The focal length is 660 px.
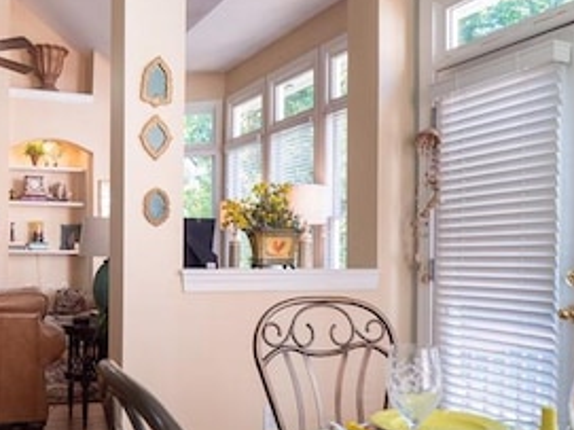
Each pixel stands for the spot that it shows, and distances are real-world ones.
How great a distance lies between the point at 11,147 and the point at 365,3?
17.5 ft

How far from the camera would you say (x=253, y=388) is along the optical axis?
9.98 feet

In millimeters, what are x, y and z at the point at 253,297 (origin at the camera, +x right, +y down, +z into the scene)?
(-171, 383, 3063)

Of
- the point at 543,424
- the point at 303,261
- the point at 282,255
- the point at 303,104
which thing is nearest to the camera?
the point at 543,424

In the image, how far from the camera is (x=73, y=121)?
7708 millimetres

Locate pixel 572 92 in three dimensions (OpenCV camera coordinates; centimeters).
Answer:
(103, -45, 277)

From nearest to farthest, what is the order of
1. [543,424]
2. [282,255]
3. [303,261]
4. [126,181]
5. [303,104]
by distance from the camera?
1. [543,424]
2. [126,181]
3. [282,255]
4. [303,261]
5. [303,104]

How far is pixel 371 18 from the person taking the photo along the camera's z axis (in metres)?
3.57

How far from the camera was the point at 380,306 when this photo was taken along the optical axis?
340 centimetres

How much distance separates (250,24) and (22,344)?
3.99 metres

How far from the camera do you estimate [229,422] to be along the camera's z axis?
2986 millimetres

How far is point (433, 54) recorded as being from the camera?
3.46m

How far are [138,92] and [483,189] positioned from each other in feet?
5.13

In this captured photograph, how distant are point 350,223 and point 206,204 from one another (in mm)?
4706

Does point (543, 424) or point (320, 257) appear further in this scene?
point (320, 257)

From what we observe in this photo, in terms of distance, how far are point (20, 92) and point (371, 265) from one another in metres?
5.56

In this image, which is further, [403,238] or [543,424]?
[403,238]

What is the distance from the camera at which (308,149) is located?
6435 millimetres

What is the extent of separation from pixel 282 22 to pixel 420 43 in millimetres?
3186

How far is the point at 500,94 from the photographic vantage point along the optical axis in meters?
3.05

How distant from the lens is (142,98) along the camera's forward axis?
289 centimetres

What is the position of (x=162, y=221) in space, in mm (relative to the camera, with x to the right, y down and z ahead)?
(-562, 28, 2887)

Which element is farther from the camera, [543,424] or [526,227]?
[526,227]
